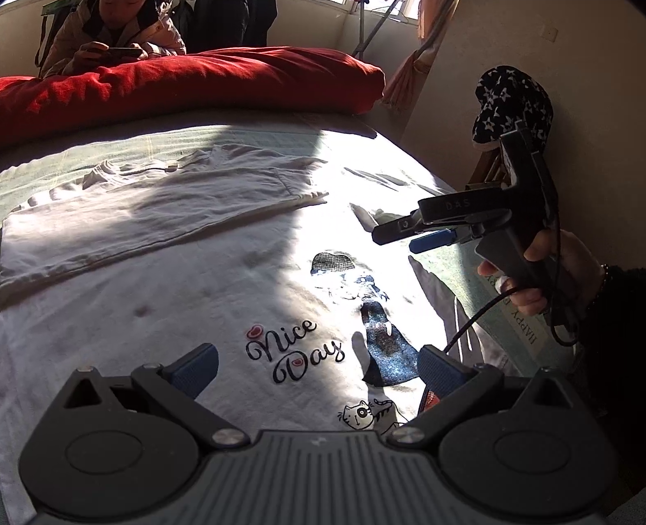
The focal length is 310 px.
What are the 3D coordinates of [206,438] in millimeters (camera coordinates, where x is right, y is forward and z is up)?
(-26, 57, -40)

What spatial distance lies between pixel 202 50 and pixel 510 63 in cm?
150.6

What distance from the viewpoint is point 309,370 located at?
0.217m

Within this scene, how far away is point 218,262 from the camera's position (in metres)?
0.268

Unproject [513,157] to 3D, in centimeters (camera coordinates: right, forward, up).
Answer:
(16.3, 21.6, 9.2)

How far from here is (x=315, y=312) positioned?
10.17 inches

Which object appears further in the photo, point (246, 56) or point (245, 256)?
point (246, 56)

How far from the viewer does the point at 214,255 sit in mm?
273

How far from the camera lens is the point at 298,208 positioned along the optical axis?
367mm

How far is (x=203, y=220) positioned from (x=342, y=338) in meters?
0.183

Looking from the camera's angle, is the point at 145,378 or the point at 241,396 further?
the point at 241,396

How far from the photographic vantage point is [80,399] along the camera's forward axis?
2.51 inches

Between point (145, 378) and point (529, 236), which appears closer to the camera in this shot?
point (145, 378)

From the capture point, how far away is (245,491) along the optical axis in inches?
1.64

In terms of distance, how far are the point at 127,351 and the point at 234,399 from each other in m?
0.087

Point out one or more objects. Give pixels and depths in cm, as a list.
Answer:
- white T-shirt (223, 284): 25.2 cm
- red pillow (190, 87): 51.2 cm

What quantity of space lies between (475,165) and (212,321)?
121.0 cm

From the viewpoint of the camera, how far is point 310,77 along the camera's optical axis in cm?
68.2
